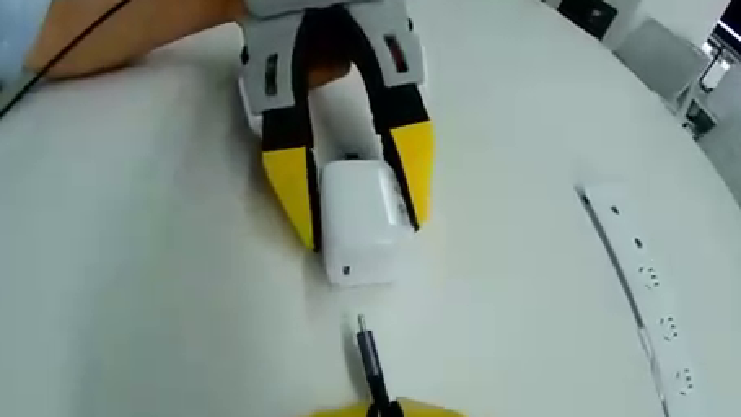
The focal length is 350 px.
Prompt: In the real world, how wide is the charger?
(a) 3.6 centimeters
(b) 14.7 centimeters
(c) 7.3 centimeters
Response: (a) 3.6 centimeters

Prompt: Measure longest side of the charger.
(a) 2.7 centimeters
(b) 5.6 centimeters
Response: (b) 5.6 centimeters

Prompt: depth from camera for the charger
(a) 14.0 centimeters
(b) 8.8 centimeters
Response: (a) 14.0 centimeters

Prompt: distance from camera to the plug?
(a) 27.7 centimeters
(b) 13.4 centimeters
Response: (b) 13.4 centimeters

